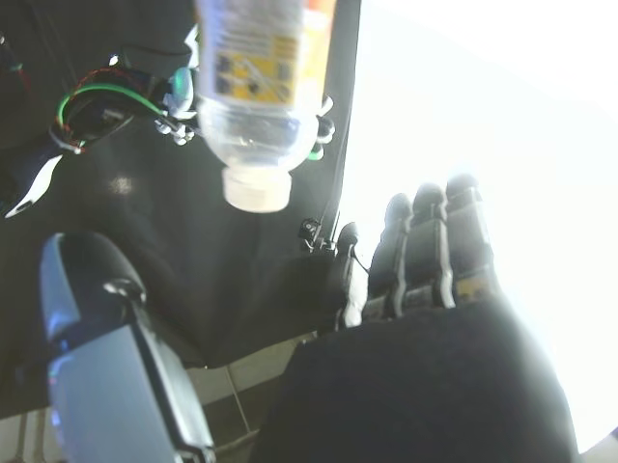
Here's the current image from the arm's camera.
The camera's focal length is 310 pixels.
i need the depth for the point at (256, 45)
126 mm

